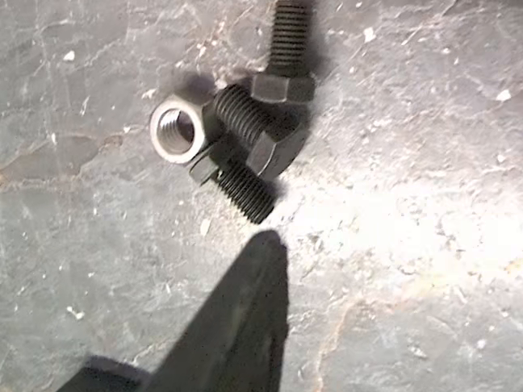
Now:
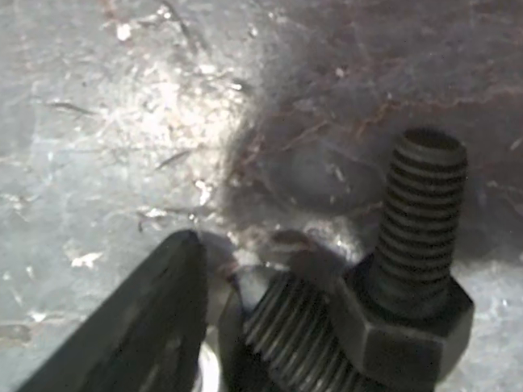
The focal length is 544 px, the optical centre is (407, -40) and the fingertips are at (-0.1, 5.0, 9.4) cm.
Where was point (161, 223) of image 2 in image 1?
[180, 68]
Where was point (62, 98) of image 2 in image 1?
[139, 8]
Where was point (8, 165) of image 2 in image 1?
[116, 46]
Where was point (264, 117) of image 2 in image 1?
[225, 7]
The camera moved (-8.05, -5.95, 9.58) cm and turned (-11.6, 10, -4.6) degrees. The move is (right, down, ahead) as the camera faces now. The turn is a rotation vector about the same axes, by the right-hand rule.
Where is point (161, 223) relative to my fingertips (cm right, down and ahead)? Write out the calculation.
Match in image 1: (180, 68)
Lens distortion: small
With the camera's turn undone = (180, 68) rotated by (11.6, -10, 4.6) degrees = (59, -63)
Parallax in y = -63 - 223 = -286 px
Pixels from centre = -63 - (-40) = -23 px
Depth = (focal length * move down - pixels from centre * move ahead) / parallax = (544 * (-5.95) - (-23) * 9.58) / (-286) = (-3236.8 - (-220.34)) / (-286) = -3016.46 / (-286) = 10.5 cm
Right of the camera ≈ -4.8 cm
Down from the camera ≈ 4.8 cm
From the fingertips = (right, down, depth) - fingertips = (-4.8, 4.8, 10.5) - (-0.1, 5.0, 9.4) = (-4.7, -0.2, 1.1) cm
Would closing now pinch that exact spot? maybe
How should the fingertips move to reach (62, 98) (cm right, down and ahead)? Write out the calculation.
Match in image 1: (139, 8)
Lens distortion: small
With the camera's turn undone = (139, 8) rotated by (11.6, -10, 4.6) degrees = (7, -132)
Parallax in y = -132 - 98 = -230 px
Pixels from centre = -132 - (-40) = -92 px
Depth = (focal length * move down - pixels from centre * move ahead) / parallax = (544 * (-5.95) - (-92) * 9.58) / (-230) = (-3236.8 - (-881.36)) / (-230) = -2355.44 / (-230) = 10.2 cm
Right of the camera = (x - centre x) * depth / focal length = (62 - 407) * 10.2 / 544 = -6.5 cm
Down from the camera = (y - centre y) * depth / focal length = (98 - (-40)) * 10.2 / 544 = 2.6 cm
From the fingertips = (right, down, depth) - fingertips = (-6.5, 2.6, 10.2) - (-0.1, 5.0, 9.4) = (-6.4, -2.4, 0.8) cm
Would closing now pinch that exact spot? no
